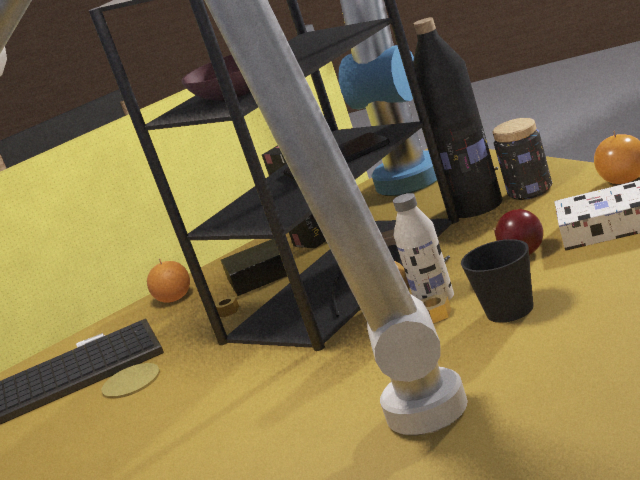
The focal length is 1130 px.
What's the camera depth reading for the cup at x=501, y=284, in cm? Digits only. Answer: 140
I'd like the distance from the camera to the nut at x=227, y=306. In cm, please. Digits only. Answer: 172
between pixel x=638, y=368 and the jar at x=522, y=159 which is further from camera Answer: jar at x=522, y=159
How much more distant than pixel x=290, y=450 is pixel x=170, y=353, in cm? Digits only. Answer: 36
Estimate the camera's range to pixel x=146, y=452. In cm, please. Digits only. Answer: 141
If I'm looking through this camera, how far away is pixel x=54, y=56, in cm? Digits only. Answer: 565
